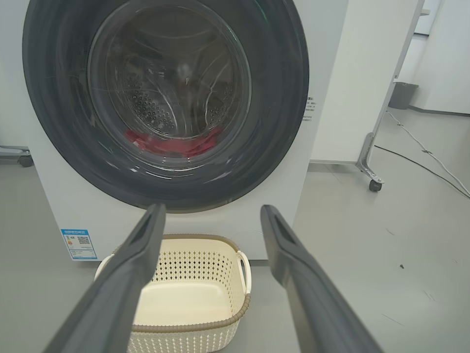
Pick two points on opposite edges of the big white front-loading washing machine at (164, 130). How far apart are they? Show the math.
True size ≈ 53.0 cm
Edges: (23, 130), (316, 130)
Size in pixels = 316 - 23 = 293 px
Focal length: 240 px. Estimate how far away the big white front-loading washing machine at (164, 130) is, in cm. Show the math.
Depth = focal length * true size / size in pixels = 240 * 53.0 / 293 = 43.4 cm
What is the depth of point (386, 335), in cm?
48.5
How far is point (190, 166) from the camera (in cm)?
47.5
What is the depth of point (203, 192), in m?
0.46
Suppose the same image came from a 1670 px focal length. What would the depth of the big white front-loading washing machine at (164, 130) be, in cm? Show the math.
Depth = focal length * true size / size in pixels = 1670 * 53.0 / 293 = 302.1 cm
